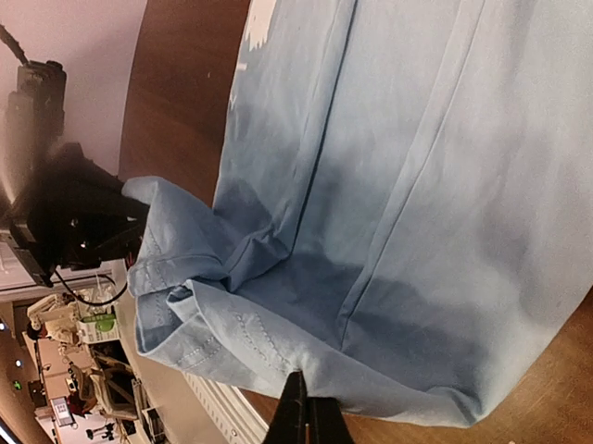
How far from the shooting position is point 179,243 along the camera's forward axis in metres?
0.17

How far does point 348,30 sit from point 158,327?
0.20 meters

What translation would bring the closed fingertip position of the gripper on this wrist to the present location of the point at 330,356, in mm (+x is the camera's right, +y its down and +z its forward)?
(8, -11, 2)

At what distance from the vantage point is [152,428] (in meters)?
0.66

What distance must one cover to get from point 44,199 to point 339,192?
185mm

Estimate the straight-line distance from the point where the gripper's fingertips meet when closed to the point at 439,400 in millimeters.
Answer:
73

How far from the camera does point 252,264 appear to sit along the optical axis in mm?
194

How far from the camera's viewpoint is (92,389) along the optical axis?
5.346 feet

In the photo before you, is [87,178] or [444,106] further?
[87,178]

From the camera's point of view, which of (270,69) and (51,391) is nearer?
(270,69)

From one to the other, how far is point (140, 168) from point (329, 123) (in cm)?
39.9

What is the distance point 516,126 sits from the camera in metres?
0.11

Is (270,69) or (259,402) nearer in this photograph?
(270,69)

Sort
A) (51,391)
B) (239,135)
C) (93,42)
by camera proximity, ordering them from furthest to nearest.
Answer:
(51,391)
(93,42)
(239,135)

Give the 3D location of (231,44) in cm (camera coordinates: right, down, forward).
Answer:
(-6.4, -16.1, 25.3)

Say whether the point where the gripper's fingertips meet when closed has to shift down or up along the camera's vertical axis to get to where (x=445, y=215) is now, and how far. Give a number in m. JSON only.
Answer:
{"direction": "up", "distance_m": 0.057}

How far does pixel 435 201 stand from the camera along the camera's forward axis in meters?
0.14

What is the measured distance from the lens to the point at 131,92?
1.664ft

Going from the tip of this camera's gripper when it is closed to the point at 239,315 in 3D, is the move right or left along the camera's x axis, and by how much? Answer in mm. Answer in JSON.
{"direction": "left", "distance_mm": 24}

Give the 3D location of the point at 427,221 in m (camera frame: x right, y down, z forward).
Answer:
(0.061, 0.001, 0.145)

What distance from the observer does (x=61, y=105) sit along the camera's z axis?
0.506 ft

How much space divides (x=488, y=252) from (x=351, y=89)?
0.11 metres

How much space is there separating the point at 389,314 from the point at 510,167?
9.8cm

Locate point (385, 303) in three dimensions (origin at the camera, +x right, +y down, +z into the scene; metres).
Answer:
(0.046, 0.046, 0.163)

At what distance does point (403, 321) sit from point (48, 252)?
0.23 meters

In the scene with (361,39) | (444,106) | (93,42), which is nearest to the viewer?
(444,106)

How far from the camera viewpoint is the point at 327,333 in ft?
0.56
